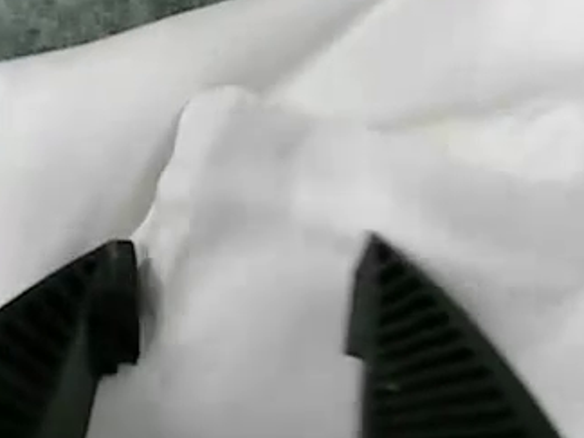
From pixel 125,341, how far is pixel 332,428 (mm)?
About 36 millimeters.
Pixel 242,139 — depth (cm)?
It's about 12.7 centimeters away.
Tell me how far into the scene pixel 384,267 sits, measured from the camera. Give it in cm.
It's roughly 12.5 centimeters from the lens.
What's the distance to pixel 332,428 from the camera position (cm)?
That's 13.5 centimeters.
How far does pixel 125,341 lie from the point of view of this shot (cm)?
Looks like 12.1 centimeters.
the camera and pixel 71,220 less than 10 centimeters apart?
no
